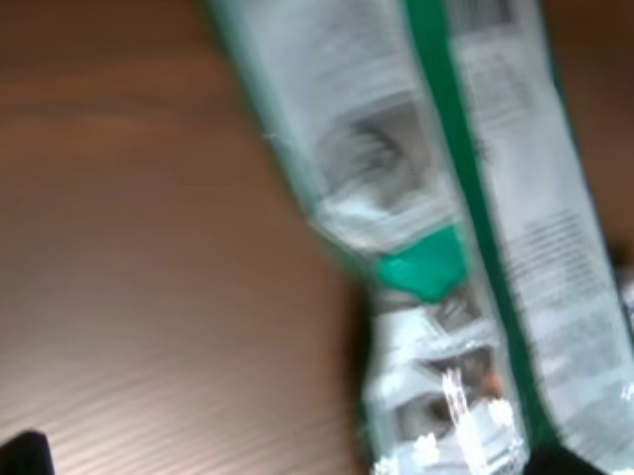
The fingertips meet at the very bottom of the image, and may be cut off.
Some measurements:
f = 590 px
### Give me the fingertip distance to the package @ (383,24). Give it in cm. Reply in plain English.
17.3 centimetres away.

